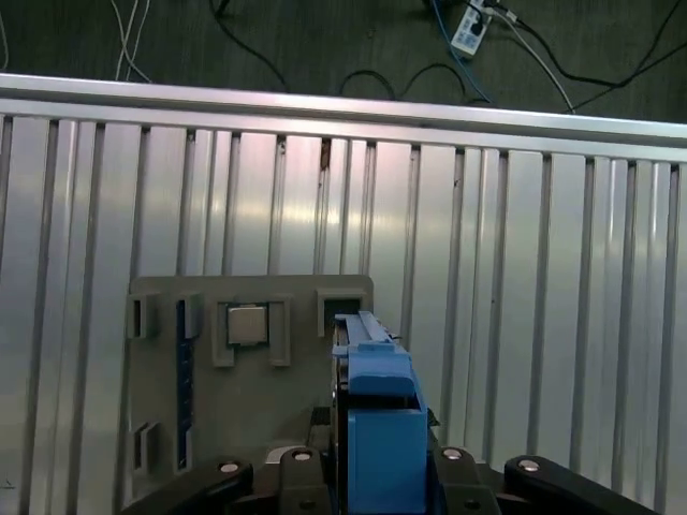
The distance from the camera to the spot at pixel (649, 41) exceeds that to the spot at pixel (630, 379) by 89.2 centimetres.
From the spot at pixel (176, 121) to the spot at pixel (520, 433) it is 41.2 centimetres.
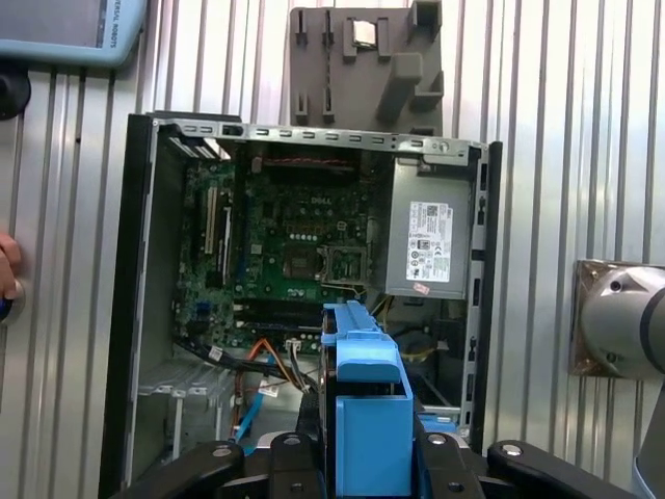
From the spot at pixel (587, 372) to the spot at pixel (165, 289) it is 56.5 centimetres.
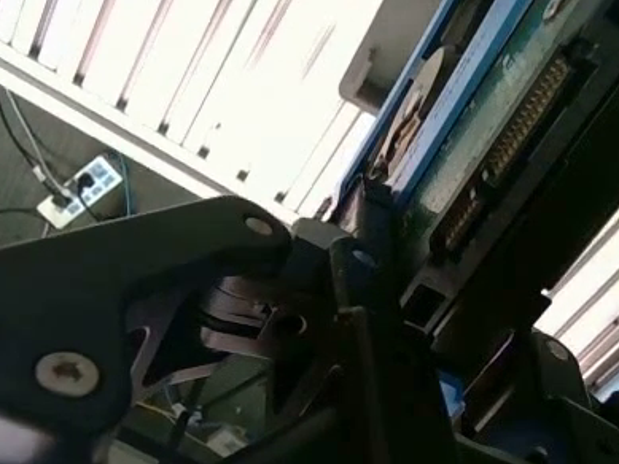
From the spot at pixel (105, 399) to the spot at pixel (304, 224) it is 6.3 centimetres.
